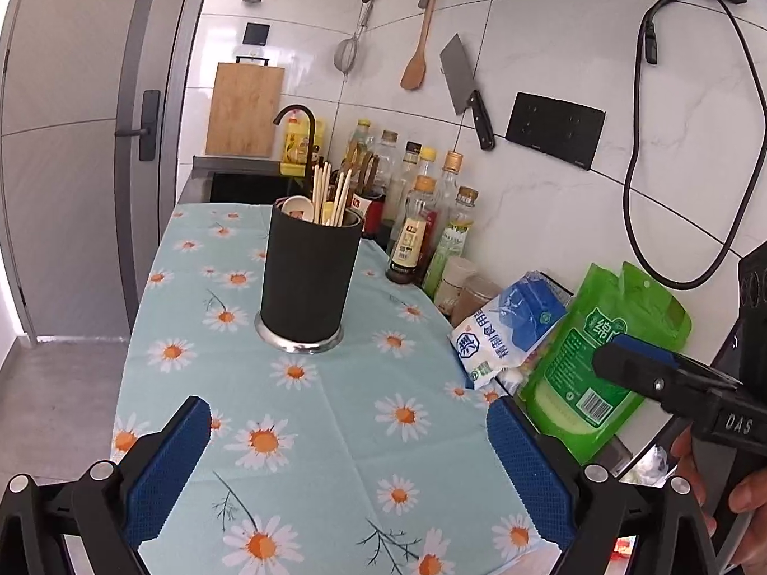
[request] Moving at the same steady speed straight from the camera, which could the gripper reach first, the cleaver or the black tap?
A) the black tap
B) the cleaver
[reply] B)
[request] With two side-by-side cameras at this spot, which would have the smaller pixel offset between views: the black tap or the cleaver?
A) the cleaver
B) the black tap
[reply] B)
[request] If the cleaver were spun around to face directly toward the black tap, which side of the picture would it be facing, left or right?
A) right
B) left
[reply] B)
[request] If the hand sits mid-frame, which side of it, right or left, has more room to spare because of the wooden cutting board located at <245, 90>?
A) right
B) left
[reply] A)
